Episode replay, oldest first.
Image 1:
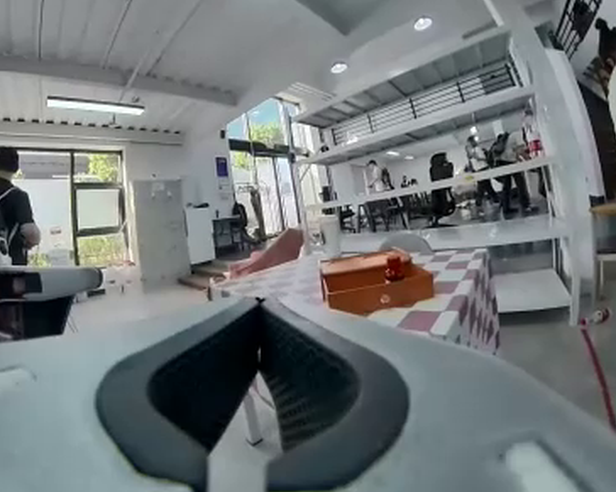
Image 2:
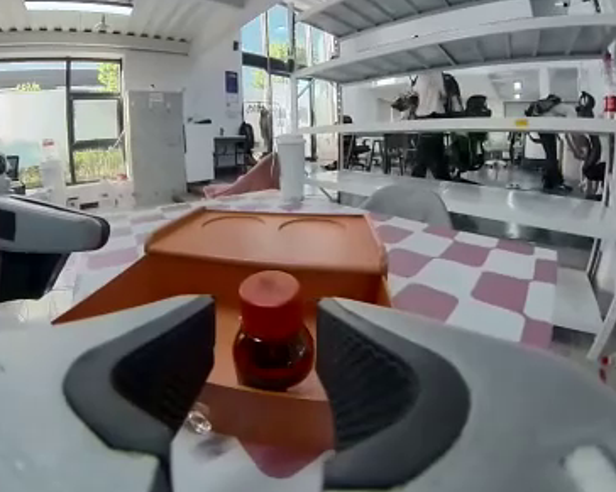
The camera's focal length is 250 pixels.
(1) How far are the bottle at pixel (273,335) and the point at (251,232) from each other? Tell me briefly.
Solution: Roughly 0.6 ft in a straight line.
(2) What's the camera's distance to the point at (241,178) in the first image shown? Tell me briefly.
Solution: About 17.6 ft.
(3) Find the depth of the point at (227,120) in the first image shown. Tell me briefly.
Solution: Its depth is about 11.9 ft.
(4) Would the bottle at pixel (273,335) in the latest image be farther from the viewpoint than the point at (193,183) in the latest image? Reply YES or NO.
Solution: NO
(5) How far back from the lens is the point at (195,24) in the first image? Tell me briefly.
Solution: It's about 5.3 ft away.
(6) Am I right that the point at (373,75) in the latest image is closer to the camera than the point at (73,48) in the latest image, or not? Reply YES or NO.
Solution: YES
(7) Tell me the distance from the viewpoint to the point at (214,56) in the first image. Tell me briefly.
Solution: Roughly 7.2 ft.
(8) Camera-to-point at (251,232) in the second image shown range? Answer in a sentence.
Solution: The camera is 1.0 ft from the point at (251,232) in the second image shown.
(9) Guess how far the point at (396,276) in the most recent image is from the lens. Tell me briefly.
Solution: The depth is 1.1 ft.
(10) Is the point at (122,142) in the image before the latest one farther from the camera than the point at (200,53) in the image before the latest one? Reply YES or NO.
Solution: YES
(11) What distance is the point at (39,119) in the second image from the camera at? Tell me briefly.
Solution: 7.6 ft from the camera.
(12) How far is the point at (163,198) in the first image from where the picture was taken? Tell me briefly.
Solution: 12.9 ft.
